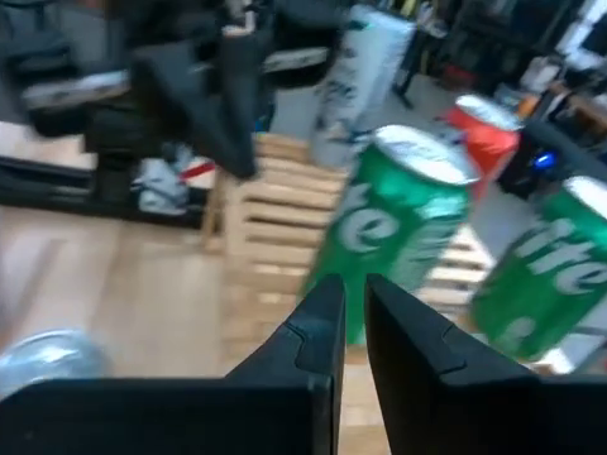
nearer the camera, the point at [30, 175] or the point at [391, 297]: The point at [391, 297].
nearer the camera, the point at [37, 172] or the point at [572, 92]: The point at [37, 172].
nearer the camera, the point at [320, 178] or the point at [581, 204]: The point at [581, 204].
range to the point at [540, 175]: 3.07m.
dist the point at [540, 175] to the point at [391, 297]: 3.52m.
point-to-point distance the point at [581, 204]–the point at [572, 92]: 3.62m.
